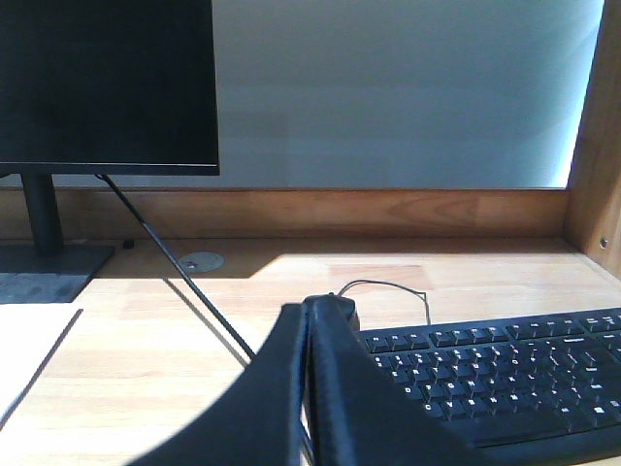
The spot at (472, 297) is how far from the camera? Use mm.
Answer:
596 millimeters.
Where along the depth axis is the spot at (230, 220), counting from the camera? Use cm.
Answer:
75.3 centimeters.
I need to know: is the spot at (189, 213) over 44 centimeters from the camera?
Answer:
Yes.
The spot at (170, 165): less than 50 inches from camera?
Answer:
Yes.
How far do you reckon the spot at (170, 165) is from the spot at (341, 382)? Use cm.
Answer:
50.0 centimeters.
